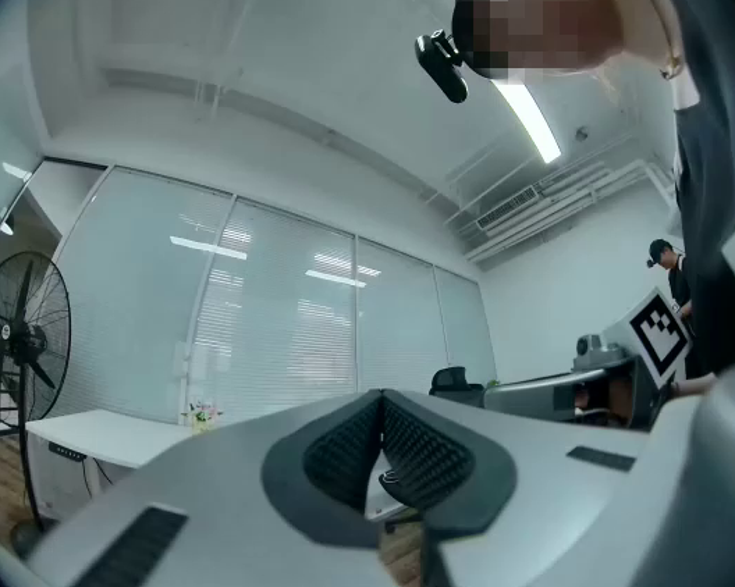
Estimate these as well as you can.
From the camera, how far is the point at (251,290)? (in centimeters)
About 128.2 centimeters.

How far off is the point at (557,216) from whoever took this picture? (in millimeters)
About 1990 millimeters.

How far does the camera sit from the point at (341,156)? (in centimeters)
About 226.7 centimeters.

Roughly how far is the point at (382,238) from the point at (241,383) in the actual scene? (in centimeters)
About 174.3 centimeters.

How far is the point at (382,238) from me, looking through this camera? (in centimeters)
About 211.3 centimeters.

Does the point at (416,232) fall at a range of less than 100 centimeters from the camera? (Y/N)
N.

